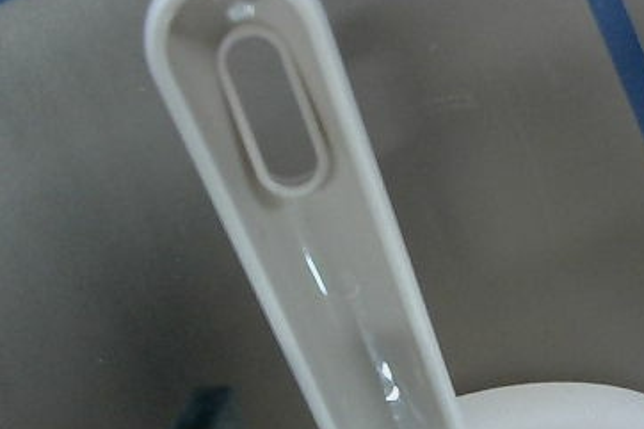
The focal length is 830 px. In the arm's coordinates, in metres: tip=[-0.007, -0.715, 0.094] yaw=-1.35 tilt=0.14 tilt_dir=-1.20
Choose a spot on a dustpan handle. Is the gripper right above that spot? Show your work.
Dustpan handle: pixel (324, 244)
Where the gripper would land: (429, 261)
Gap right in the image ≈ -0.031 m
Gap up in the image ≈ 0.006 m
Image right, in the arm's axes = (cos(yaw), sin(yaw)) = (cos(-1.35), sin(-1.35)) = (0.219, -0.976)
Image up, in the arm's axes = (-sin(yaw), cos(yaw)) = (0.976, 0.219)
Move = gap right * image right + gap up * image up = -0.031 * (0.219, -0.976) + 0.006 * (0.976, 0.219) = (-0.001, 0.032) m
Target = tip + move = (-0.007, -0.715) + (-0.001, 0.032) = (-0.008, -0.683) m
Length of the move = sqrt((-0.001)^2 + 0.032^2) = 0.032 m
Lined up (within 0.02 m)? 0.032 >= 0.02, so no
